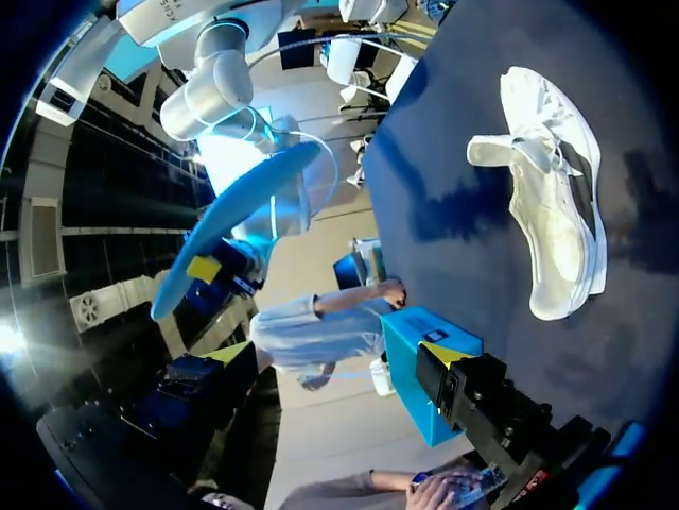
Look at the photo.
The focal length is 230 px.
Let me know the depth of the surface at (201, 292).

The z-distance from the camera to the surface at (201, 292) is 290 mm.

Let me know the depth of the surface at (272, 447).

Looking through the camera, the surface at (272, 447) is about 3349 mm away.

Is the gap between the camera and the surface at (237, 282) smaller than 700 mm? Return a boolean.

true

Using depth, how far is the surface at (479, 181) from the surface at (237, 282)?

The vector from the surface at (479, 181) to the surface at (237, 282) has a length of 431 mm.

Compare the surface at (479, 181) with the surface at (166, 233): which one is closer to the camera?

Out of the surface at (479, 181) and the surface at (166, 233), closest to the camera is the surface at (479, 181).

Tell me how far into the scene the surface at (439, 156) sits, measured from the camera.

Seen from the camera, the surface at (439, 156) lies at a depth of 420 mm.

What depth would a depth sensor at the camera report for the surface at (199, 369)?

The camera depth at the surface at (199, 369) is 63 mm.

